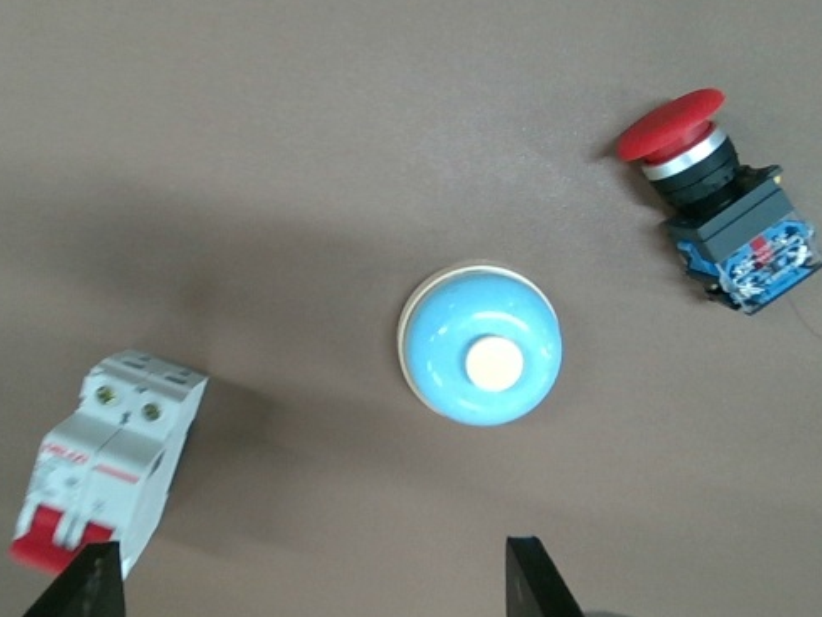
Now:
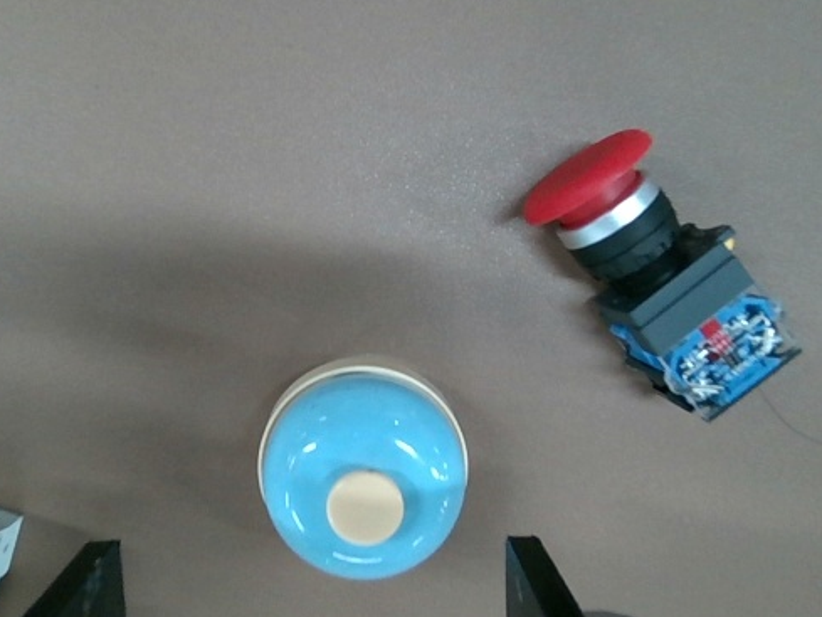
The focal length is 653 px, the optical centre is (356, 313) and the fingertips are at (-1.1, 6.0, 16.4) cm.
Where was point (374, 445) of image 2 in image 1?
[499, 320]
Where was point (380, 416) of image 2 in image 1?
[502, 300]
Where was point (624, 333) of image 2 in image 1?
[689, 247]
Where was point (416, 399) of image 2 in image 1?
[526, 289]
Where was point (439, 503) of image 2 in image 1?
[544, 366]
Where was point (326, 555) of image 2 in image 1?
[457, 403]
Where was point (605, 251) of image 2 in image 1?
[681, 181]
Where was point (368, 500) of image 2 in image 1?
[497, 357]
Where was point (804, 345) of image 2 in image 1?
out of view
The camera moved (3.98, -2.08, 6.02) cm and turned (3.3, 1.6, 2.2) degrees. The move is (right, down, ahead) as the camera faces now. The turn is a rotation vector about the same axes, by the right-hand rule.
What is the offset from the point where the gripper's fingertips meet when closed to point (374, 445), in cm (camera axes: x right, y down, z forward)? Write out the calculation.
In image 1: (499, 320)
Lens distortion: small
With the camera's turn undone = (499, 320) rotated by (-3.3, -1.6, -2.2) degrees = (481, 352)
Disparity in x = 481 - 374 = 107 px
Pixels from centre = 481 - 356 = 125 px
Depth = (focal length · move right - pixels from centre · move ahead) / disparity = (653 · 3.98 - 125 · 6.02) / 107 = (2598.94 - 752.5) / 107 = 1846.44 / 107 = 17.3 cm
Right of the camera = (x - centre x) · depth / focal length = (374 - 356) · 17.3 / 653 = 0.5 cm
Down from the camera = (y - centre y) · depth / focal length = (445 - 313) · 17.3 / 653 = 3.5 cm
From the fingertips = (right, down, depth) - fingertips = (0.5, 3.5, 17.3) - (-1.1, 6.0, 16.4) = (1.6, -2.5, 0.9) cm
Between the fingers? no
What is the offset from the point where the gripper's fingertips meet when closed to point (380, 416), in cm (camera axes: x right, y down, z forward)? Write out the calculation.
In image 1: (502, 300)
Lens distortion: small
With the camera's turn undone = (502, 300) rotated by (-3.3, -1.6, -2.2) degrees = (483, 332)
Disparity in x = 483 - 380 = 103 px
Pixels from centre = 483 - 356 = 127 px
Depth = (focal length · move right - pixels from centre · move ahead) / disparity = (653 · 3.98 - 127 · 6.02) / 103 = (2598.94 - 764.54) / 103 = 1834.4 / 103 = 17.8 cm
Right of the camera = (x - centre x) · depth / focal length = (380 - 356) · 17.8 / 653 = 0.7 cm
Down from the camera = (y - centre y) · depth / focal length = (416 - 313) · 17.8 / 653 = 2.8 cm
From the fingertips = (right, down, depth) - fingertips = (0.7, 2.8, 17.8) - (-1.1, 6.0, 16.4) = (1.8, -3.2, 1.4) cm
Between the fingers? no
